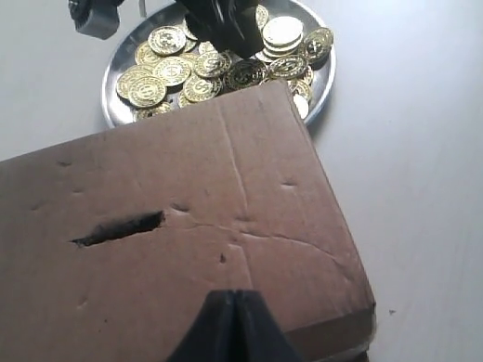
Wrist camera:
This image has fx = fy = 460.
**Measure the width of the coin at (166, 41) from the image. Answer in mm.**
roughly 37 mm

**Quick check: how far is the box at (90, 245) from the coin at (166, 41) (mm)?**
roughly 276 mm

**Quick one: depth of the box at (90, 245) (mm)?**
roughly 221 mm

